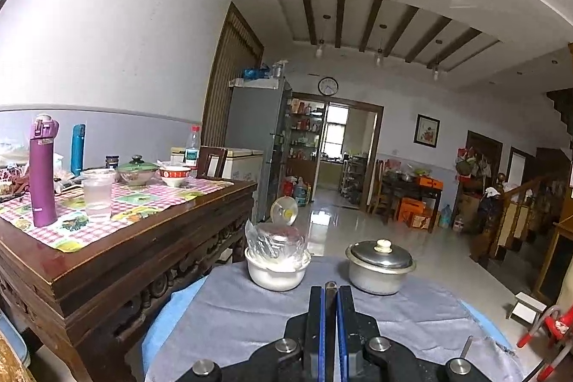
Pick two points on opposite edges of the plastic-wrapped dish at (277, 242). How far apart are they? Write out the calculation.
Real size ≈ 15.3 cm
Opposite edges: (248, 246), (306, 248)
Size in pixels = sqrt((306 - 248)^2 + (248 - 246)^2) = 58 px
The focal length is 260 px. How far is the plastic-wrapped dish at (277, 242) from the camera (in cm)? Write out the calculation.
Distance = focal length * real size / size in pixels = 260 * 15.3 / 58 = 68.6 cm
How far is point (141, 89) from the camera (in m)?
1.28
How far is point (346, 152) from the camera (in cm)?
507.7
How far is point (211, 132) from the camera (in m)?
2.60
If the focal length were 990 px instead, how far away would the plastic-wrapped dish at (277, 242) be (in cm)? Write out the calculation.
Distance = focal length * real size / size in pixels = 990 * 15.3 / 58 = 261.2 cm
